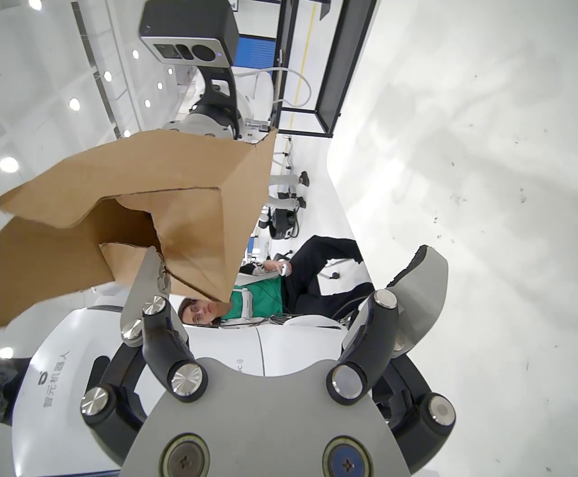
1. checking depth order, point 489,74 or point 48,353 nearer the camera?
Point 489,74
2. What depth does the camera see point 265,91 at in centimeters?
29.8 cm
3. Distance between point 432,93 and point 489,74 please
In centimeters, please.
7.2 cm
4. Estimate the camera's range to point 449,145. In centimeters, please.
23.2 cm
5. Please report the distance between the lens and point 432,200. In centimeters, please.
25.8 cm
